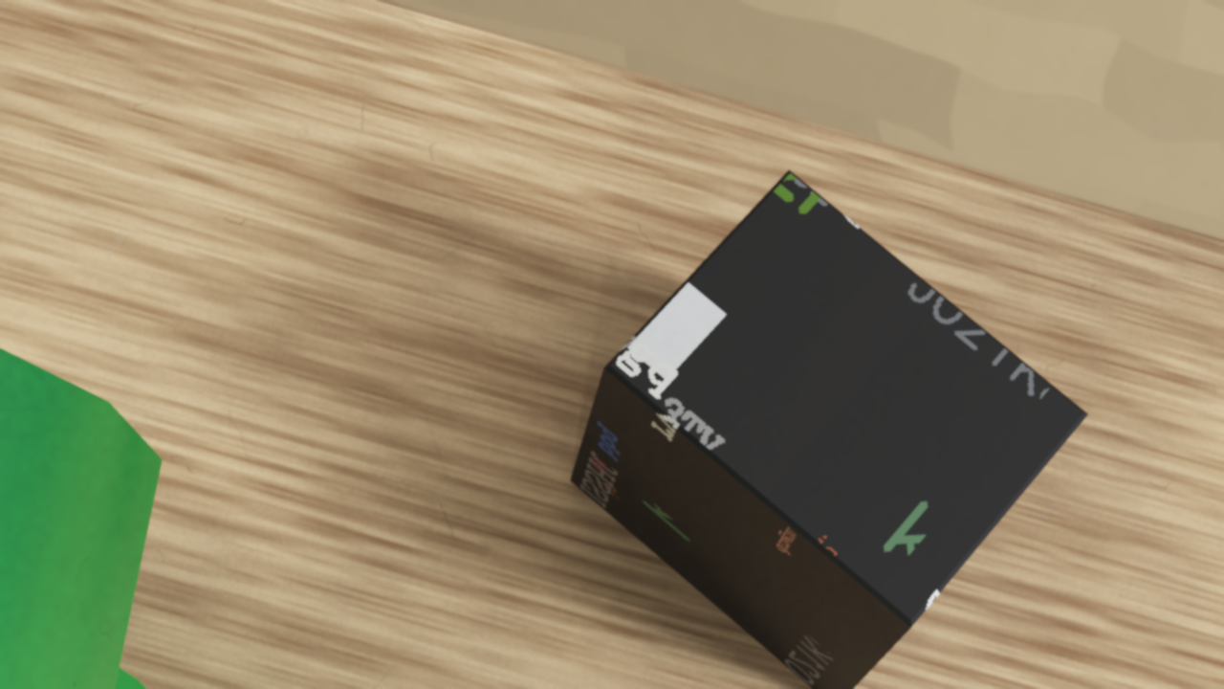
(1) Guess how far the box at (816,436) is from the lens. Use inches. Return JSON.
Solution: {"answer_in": 16}
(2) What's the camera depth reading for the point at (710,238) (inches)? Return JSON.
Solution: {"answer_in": 20}
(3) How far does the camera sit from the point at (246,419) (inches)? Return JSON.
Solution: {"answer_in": 19}
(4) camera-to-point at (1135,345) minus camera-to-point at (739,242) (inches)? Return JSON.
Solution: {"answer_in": 3}
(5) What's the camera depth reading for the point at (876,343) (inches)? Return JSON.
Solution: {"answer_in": 17}
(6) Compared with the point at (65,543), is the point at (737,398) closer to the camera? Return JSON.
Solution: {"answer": false}
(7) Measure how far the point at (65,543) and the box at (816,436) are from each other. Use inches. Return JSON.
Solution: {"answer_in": 7}
